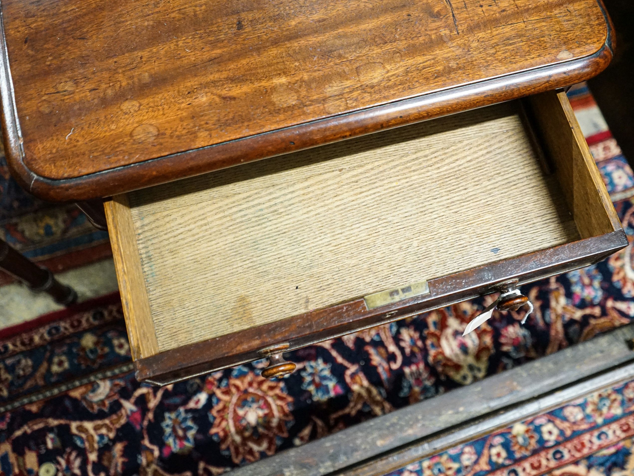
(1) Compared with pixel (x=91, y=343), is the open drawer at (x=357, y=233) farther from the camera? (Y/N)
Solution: N
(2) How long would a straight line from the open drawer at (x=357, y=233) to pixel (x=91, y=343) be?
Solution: 39 centimetres
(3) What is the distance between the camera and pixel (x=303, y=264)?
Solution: 59 centimetres
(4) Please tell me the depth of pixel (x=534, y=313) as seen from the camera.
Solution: 77 centimetres
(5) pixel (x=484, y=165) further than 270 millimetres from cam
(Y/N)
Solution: Y
